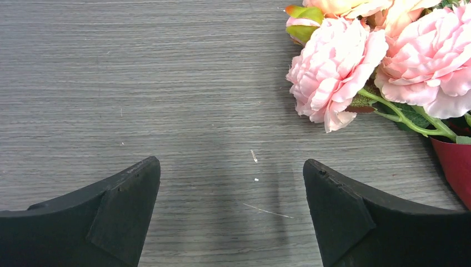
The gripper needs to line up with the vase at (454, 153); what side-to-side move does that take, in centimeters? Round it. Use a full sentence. The horizontal offset in the image from the tool tip to the vase at (454, 153) is 16 centimeters right.
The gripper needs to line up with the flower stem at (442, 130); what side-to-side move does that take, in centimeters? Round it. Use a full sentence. The horizontal offset in the image from the tool tip to the flower stem at (442, 130) is 15 centimeters right.
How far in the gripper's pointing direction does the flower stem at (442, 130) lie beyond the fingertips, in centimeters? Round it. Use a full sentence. Ignoring sideways offset, the flower stem at (442, 130) is ahead of the fingertips along the gripper's pointing direction by 3 centimeters.
